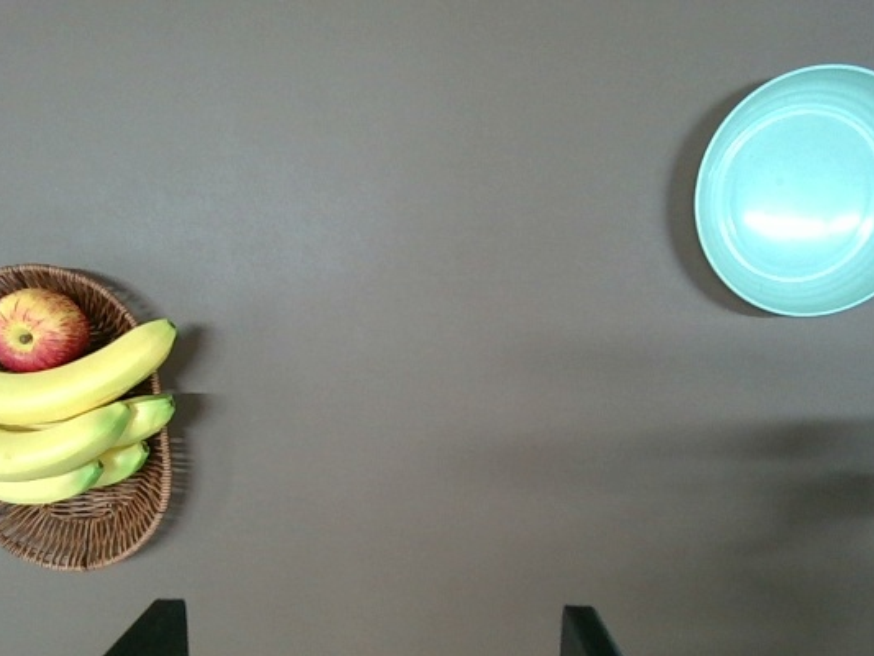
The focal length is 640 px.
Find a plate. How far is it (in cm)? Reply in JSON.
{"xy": [815, 176], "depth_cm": 53.1}
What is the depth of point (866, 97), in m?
0.509
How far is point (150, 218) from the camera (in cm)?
55.8
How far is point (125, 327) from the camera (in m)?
0.544
